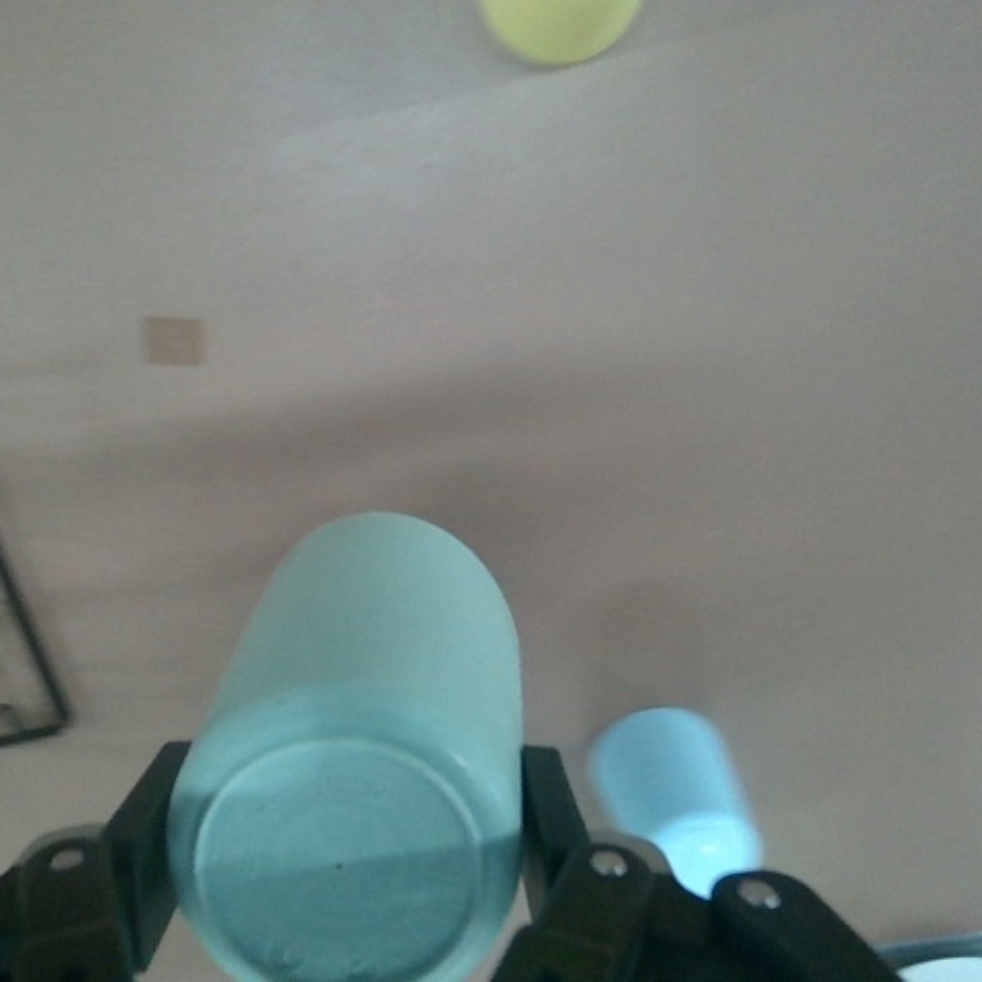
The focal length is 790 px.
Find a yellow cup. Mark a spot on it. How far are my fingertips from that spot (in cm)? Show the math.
Where the fingertips would meet: at (366, 782), depth ≈ 16.4 cm
Yellow cup: at (547, 31), depth ≈ 35.7 cm
Ahead = object depth − fingertip depth = 35.7 − 16.4 = 19.3 cm
Right of the fingertips ≈ 6.9 cm
Down from the fingertips ≈ -27.0 cm
Total distance = √(ahead² + right² + down²) = √(19.3² + 6.9² + (-27.0)²) = 33.9 cm
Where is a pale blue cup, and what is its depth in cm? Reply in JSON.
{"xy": [346, 807], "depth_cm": 11.6}
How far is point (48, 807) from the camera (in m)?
0.482
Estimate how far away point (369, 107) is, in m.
0.368
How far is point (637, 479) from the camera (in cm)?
42.0
